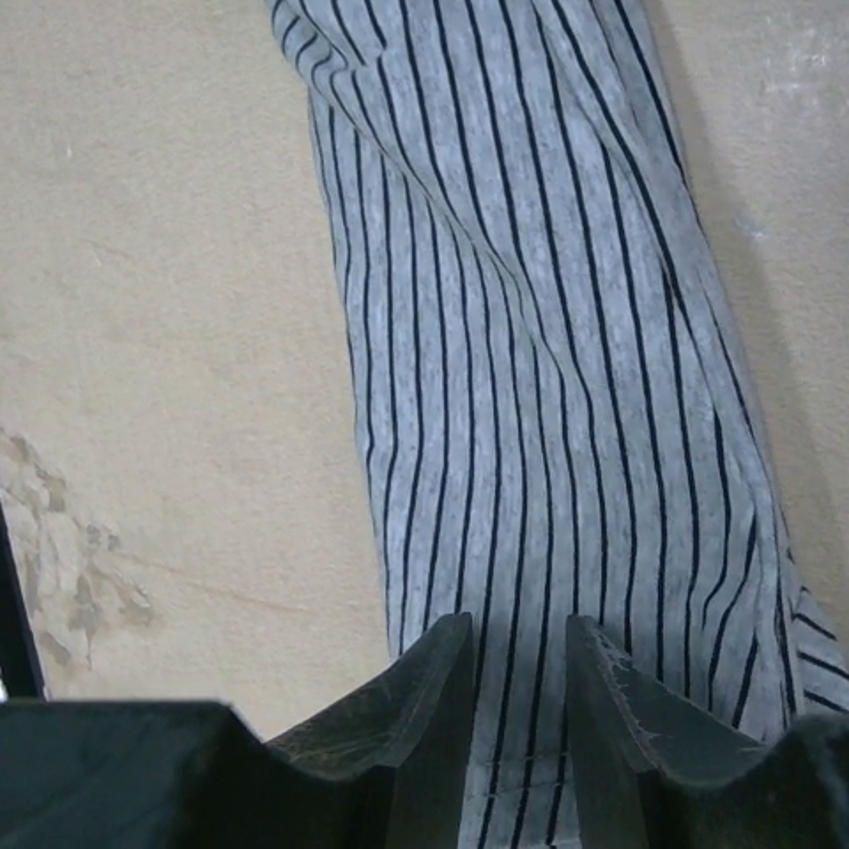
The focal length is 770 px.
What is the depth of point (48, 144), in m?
0.214
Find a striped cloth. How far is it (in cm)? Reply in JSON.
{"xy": [561, 437], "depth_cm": 15.8}
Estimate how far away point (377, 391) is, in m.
0.173
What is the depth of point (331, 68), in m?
0.165
